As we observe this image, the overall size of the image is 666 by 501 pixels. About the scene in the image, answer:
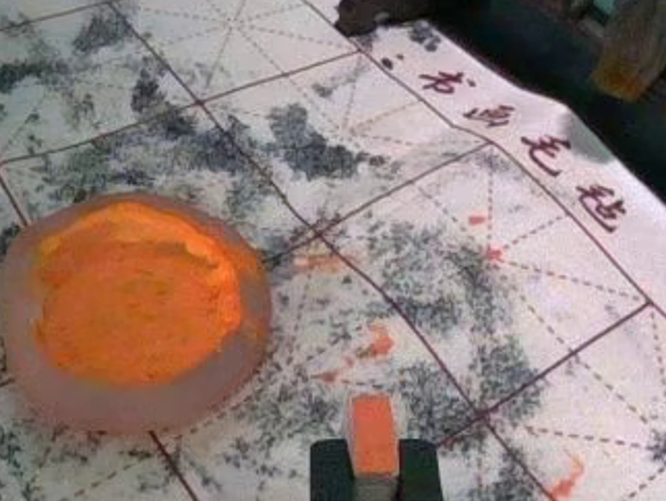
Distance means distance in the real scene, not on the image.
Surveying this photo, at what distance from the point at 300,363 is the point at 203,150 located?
0.398 feet

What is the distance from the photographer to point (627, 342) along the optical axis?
1.040 ft

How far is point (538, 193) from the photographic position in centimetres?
35.8

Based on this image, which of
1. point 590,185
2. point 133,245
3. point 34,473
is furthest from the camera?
point 590,185

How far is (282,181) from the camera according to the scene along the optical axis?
357 mm

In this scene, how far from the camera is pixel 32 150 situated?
13.84 inches

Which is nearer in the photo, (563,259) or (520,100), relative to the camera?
(563,259)

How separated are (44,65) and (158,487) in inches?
9.01

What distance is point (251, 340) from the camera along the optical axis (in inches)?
11.21

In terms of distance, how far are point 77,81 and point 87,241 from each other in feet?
0.385

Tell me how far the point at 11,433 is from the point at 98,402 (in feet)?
0.105

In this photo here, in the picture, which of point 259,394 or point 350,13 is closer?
point 259,394

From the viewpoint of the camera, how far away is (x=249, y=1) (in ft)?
1.476

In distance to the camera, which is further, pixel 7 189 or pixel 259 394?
pixel 7 189

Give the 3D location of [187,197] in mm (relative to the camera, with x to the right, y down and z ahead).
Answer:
(-62, -23, 345)

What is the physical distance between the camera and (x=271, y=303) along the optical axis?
314mm

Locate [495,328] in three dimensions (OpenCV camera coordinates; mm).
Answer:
(62, 29, 312)

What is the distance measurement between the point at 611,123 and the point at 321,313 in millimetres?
196

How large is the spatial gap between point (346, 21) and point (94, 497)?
27.9 centimetres

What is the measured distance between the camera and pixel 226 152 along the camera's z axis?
36.6 centimetres

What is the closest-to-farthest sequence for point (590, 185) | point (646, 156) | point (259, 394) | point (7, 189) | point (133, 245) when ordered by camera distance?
point (259, 394) < point (133, 245) < point (7, 189) < point (590, 185) < point (646, 156)

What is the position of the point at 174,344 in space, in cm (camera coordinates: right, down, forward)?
(-5.4, 3.2, 27.9)

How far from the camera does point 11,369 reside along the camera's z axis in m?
0.271
